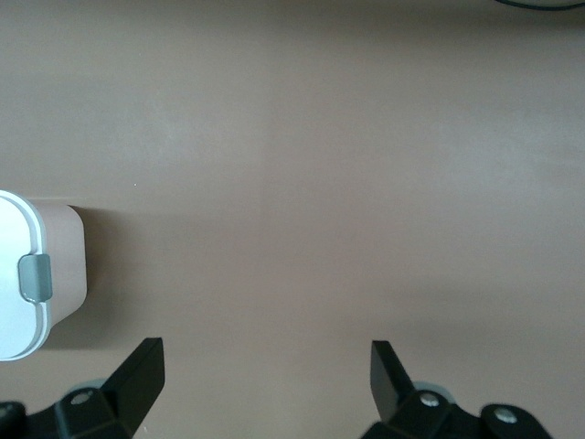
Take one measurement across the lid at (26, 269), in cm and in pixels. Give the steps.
Physical size ≈ 21.6 cm
Opposite edges: (26, 200), (26, 355)
Size in pixels = 355 - 200 = 155 px
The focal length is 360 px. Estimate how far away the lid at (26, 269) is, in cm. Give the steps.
Depth = focal length * physical size / size in pixels = 360 * 21.6 / 155 = 50.2 cm
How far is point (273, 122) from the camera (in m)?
0.59
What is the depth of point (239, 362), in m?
0.63
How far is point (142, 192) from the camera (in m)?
0.61
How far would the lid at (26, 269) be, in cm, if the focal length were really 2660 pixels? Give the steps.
Depth = focal length * physical size / size in pixels = 2660 * 21.6 / 155 = 370.7 cm
